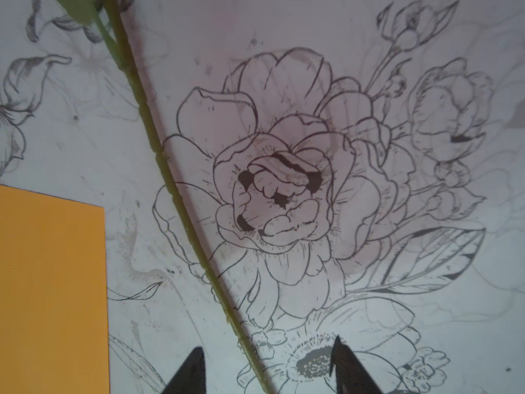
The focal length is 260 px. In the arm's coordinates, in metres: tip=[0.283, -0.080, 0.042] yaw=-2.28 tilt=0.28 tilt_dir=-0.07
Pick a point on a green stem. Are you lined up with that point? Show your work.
Green stem: pixel (125, 63)
Spot straight below the gripper: (277, 307)
Error right in the image ≈ -0.063 m
Error up in the image ≈ 0.101 m
Image right, in the arm's axes = (cos(yaw), sin(yaw)) = (cos(-2.28), sin(-2.28)) = (-0.651, -0.759)
Image up, in the arm's axes = (-sin(yaw), cos(yaw)) = (0.759, -0.651)
Move = error right × image right + error up × image up = -0.063 × (-0.651, -0.759) + 0.101 × (0.759, -0.651) = (0.118, -0.018) m
Target = tip + move = (0.283, -0.080) + (0.118, -0.018) = (0.401, -0.098) m
Length of the move = √(0.118² + (-0.018)²) = 0.119 m
Lined up (within 0.02 m)? 0.119 ≥ 0.02, so no
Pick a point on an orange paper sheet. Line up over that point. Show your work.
Orange paper sheet: pixel (7, 352)
Spot straight below the gripper: (277, 307)
Error right in the image ≈ -0.170 m
Error up in the image ≈ -0.047 m
Image right, in the arm's axes = (cos(yaw), sin(yaw)) = (cos(-2.28), sin(-2.28)) = (-0.651, -0.759)
Image up, in the arm's axes = (-sin(yaw), cos(yaw)) = (0.759, -0.651)
Move = error right × image right + error up × image up = -0.170 × (-0.651, -0.759) + (-0.047) × (0.759, -0.651) = (0.075, 0.160) m
Target = tip + move = (0.283, -0.080) + (0.075, 0.160) = (0.358, 0.080) m
Length of the move = √(0.075² + 0.160²) = 0.177 m
Lined up to begin with (within 0.02 m)? 0.177 ≥ 0.02, so no
